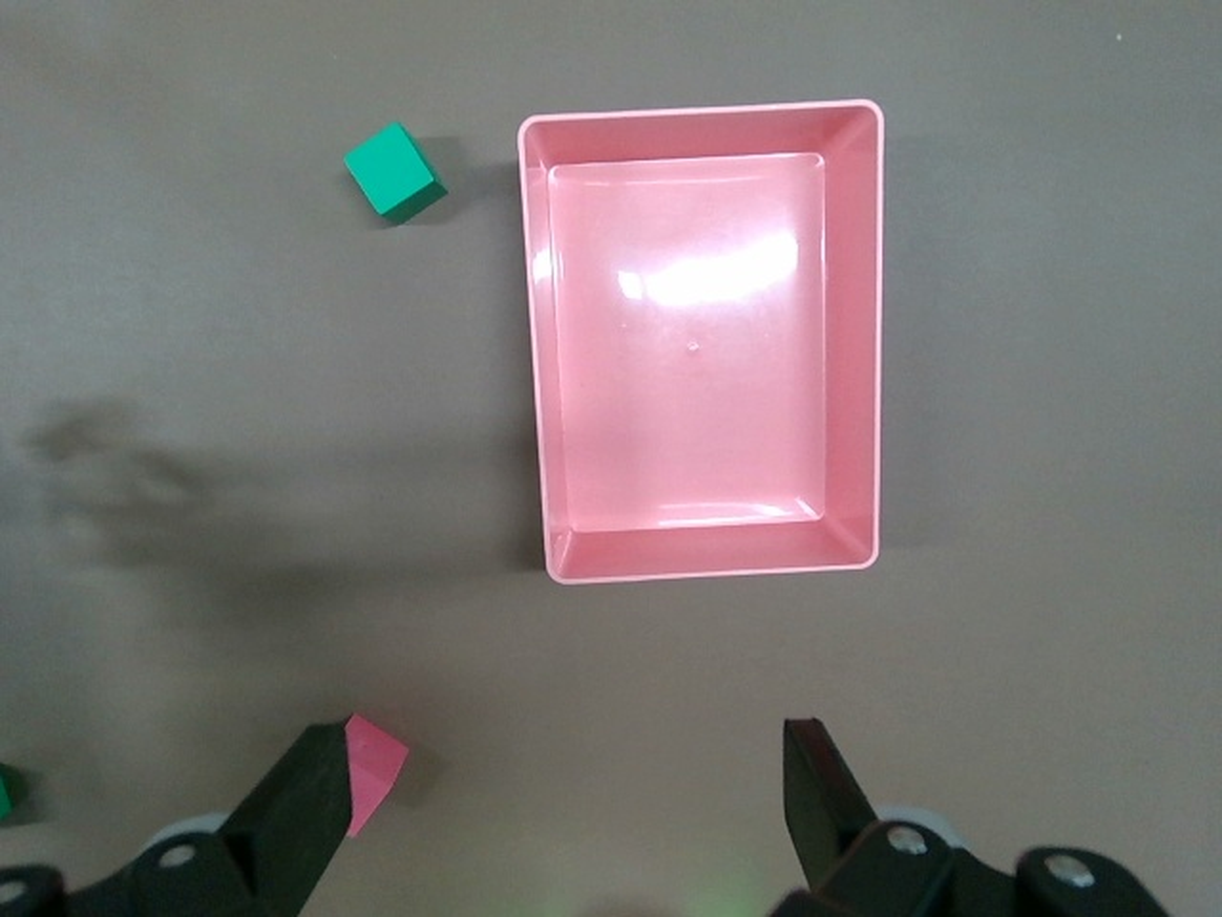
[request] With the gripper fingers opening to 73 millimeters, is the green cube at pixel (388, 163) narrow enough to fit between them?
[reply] Yes.
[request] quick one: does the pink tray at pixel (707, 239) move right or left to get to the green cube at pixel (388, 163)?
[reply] Left.
